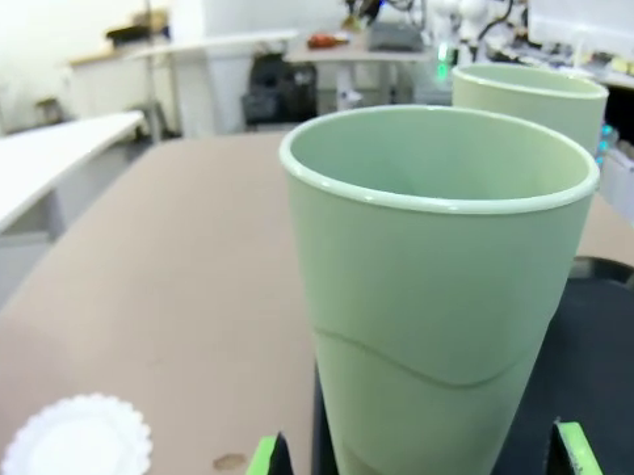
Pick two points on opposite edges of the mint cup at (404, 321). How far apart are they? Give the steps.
True size ≈ 6.9 cm
Endpoints: (314, 338), (560, 293)
Apparent size = sqrt((560 - 314)^2 + (338 - 293)^2) = 250 px
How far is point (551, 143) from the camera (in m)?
0.140
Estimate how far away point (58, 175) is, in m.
0.622
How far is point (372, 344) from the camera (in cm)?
11.8
